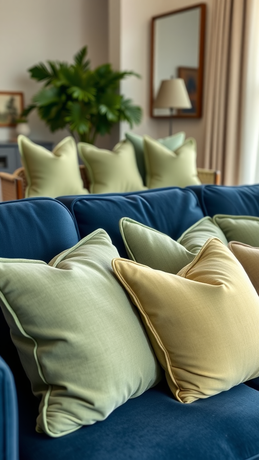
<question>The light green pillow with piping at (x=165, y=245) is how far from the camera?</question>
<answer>116.2 in</answer>
